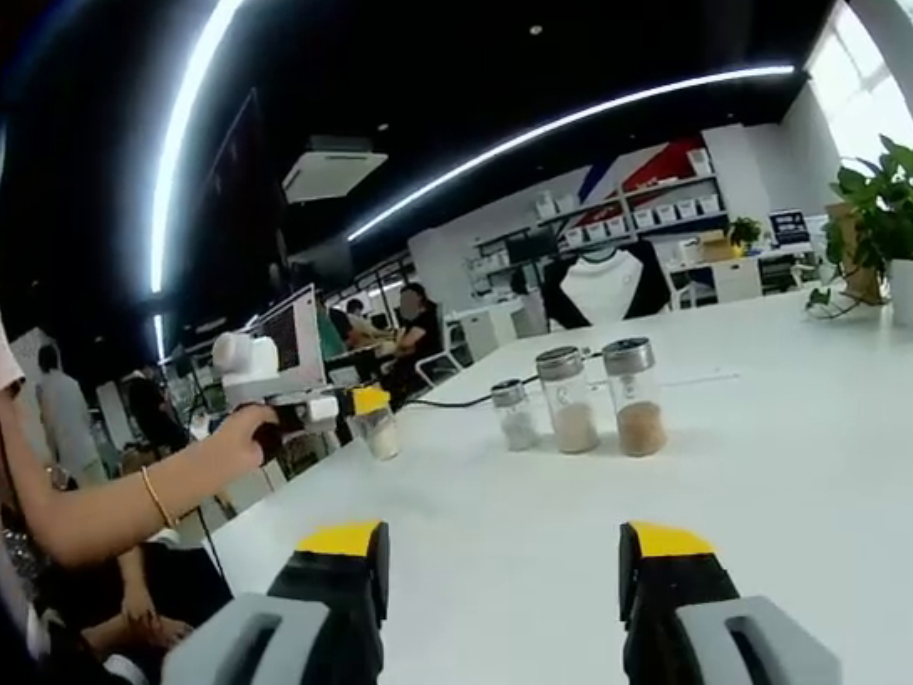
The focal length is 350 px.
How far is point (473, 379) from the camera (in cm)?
94.9
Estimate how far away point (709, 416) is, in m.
0.384
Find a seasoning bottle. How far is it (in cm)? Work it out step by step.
Position in the image: (562, 372)
Edges: (556, 349), (577, 453)
Size in the image = sqrt((577 - 556)**2 + (453 - 349)**2) = 106 px
Physical size ~ 12.8 cm
Depth = focal length * physical size / size in the image = 350 * 12.8 / 106 = 42.3 cm
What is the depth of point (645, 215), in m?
4.319
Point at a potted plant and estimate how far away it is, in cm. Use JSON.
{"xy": [744, 233], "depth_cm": 230.4}
